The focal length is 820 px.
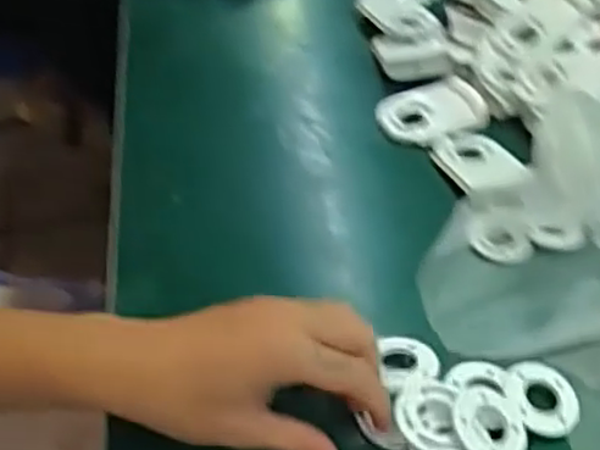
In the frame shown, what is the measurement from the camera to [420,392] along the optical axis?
1.433ft

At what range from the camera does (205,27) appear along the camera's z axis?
2.594 ft

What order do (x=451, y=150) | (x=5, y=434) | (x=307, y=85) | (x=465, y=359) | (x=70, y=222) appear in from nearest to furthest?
(x=465, y=359) < (x=451, y=150) < (x=307, y=85) < (x=5, y=434) < (x=70, y=222)

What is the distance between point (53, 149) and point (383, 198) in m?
1.47

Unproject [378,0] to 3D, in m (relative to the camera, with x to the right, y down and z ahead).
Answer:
(0.076, -0.216, 0.794)

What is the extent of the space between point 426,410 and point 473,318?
0.262 feet

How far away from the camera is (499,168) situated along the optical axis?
0.61m

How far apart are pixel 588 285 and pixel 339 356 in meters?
0.16

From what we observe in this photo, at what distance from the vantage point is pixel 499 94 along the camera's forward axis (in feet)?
2.22

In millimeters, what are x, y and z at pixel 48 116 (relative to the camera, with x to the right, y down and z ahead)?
(-561, -242, 1911)

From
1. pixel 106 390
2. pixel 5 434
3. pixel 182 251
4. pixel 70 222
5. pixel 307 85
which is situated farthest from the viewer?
pixel 70 222

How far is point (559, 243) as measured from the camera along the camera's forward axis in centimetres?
55.4

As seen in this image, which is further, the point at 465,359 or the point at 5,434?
the point at 5,434

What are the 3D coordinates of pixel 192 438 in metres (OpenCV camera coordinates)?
(-0.052, 0.104, 0.402)

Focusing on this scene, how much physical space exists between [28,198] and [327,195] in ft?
4.78

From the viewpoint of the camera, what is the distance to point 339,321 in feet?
1.38

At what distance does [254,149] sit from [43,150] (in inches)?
55.23

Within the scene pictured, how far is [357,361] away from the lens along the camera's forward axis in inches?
15.94

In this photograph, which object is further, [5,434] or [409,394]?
[5,434]

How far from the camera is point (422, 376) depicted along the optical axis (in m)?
0.44

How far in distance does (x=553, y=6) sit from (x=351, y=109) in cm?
21.7

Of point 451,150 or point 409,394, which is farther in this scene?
point 451,150

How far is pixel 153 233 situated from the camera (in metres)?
0.54
